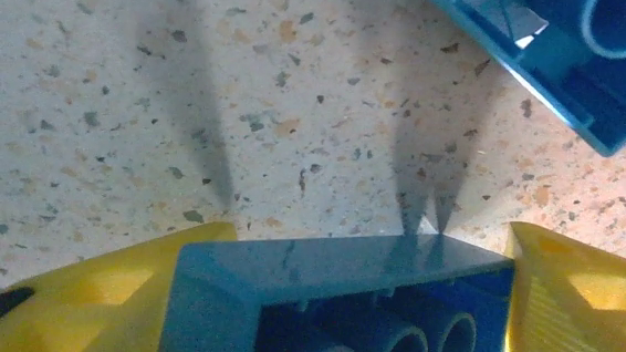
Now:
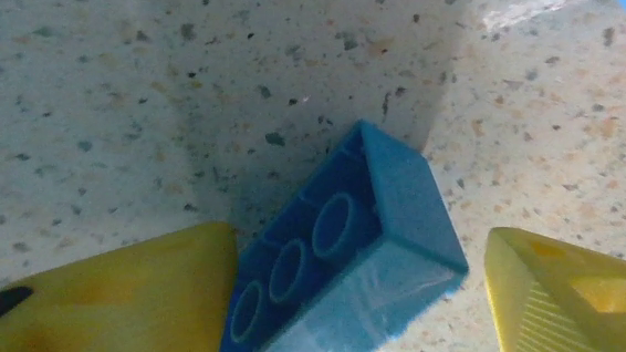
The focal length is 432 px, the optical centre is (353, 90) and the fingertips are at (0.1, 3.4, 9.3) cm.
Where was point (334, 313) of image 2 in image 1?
out of view
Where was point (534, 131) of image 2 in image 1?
[462, 201]
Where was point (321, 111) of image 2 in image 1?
[236, 189]
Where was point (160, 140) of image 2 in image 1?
[77, 220]
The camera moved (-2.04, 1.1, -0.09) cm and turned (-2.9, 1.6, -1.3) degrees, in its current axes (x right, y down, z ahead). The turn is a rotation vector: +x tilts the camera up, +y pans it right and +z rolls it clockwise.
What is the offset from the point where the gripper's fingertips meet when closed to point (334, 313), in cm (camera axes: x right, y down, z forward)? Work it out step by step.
Same point in image 1: out of view, so can't triangulate
Depth by eye ≈ 7.7 cm
Right of the camera = (x − centre x) × depth ÷ focal length = (334 − 353) × 7.7 ÷ 432 = -0.3 cm
Down from the camera = (y − centre y) × depth ÷ focal length = (313 − 90) × 7.7 ÷ 432 = 4.0 cm
From the fingertips = (right, down, depth) − fingertips = (-0.3, 4.0, 7.7) − (0.1, 3.4, 9.3) = (-0.4, 0.6, -1.6) cm
If I closed now, would that point be between the fingertips? yes
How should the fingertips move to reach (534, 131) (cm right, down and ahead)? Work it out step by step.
Same point in image 1: (462, 201)
Lens distortion: small
Without the rotation = (462, 201) rotated by (2.9, -1.6, 1.3) degrees = (446, 180)
Shift in x = 446 − 534 = -88 px
Pixels from centre = 446 − 353 = 93 px
Depth = (focal length × move right − pixels from centre × move ahead) ÷ shift = (432 × (-2.04) − 93 × (-0.09)) ÷ (-88) = (-881.28 − (-8.37)) ÷ (-88) = -872.91 ÷ (-88) = 9.9 cm
Right of the camera = (x − centre x) × depth ÷ focal length = (534 − 353) × 9.9 ÷ 432 = 4.1 cm
Down from the camera = (y − centre y) × depth ÷ focal length = (131 − 90) × 9.9 ÷ 432 = 0.9 cm
From the fingertips = (right, down, depth) − fingertips = (4.1, 0.9, 9.9) − (0.1, 3.4, 9.3) = (4.0, -2.5, 0.6) cm
If I closed now, would that point be between the fingertips? no
